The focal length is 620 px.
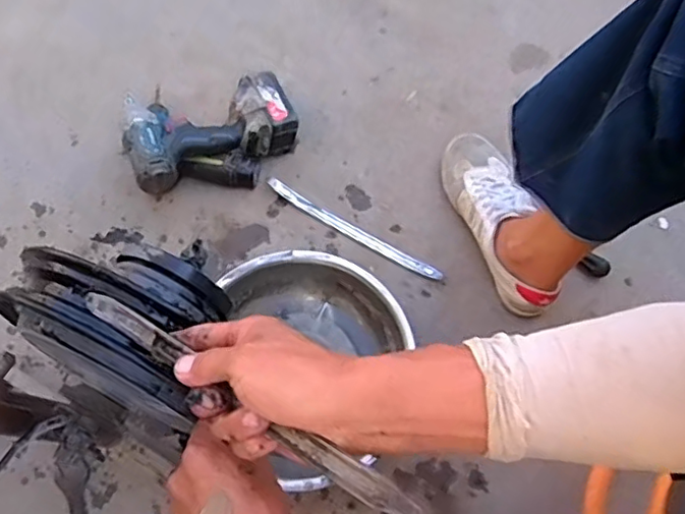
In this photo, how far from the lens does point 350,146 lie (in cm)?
93.3

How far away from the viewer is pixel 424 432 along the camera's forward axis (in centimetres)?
36.2

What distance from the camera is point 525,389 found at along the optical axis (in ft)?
1.147

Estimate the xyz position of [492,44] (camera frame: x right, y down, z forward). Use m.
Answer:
(0.238, -0.341, 1.002)

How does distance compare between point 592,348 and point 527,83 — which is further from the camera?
point 527,83

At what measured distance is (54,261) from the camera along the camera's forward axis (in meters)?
0.485

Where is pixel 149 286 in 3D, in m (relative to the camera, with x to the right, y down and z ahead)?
(-0.174, 0.026, 0.545)

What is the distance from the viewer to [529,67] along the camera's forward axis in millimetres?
984

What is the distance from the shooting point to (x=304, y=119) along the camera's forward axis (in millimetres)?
939

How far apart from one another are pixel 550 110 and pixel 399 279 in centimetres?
31.2

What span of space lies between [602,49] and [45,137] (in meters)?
0.763

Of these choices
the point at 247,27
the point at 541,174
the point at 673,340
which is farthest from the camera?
the point at 247,27

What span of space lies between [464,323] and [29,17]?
2.745 feet

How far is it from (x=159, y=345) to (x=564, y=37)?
0.842 metres

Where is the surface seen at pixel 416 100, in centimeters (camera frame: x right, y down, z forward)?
(11.3, -24.1, 95.5)

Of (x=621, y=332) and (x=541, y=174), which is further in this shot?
(x=541, y=174)

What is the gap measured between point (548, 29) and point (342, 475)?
2.886 ft

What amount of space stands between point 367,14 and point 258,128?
307mm

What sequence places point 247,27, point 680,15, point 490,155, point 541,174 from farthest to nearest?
point 247,27 → point 490,155 → point 541,174 → point 680,15

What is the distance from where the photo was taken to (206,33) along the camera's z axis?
97.9 centimetres

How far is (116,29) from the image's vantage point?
3.203 feet

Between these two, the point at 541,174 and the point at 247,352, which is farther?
the point at 541,174

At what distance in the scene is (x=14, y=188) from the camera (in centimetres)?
88.2
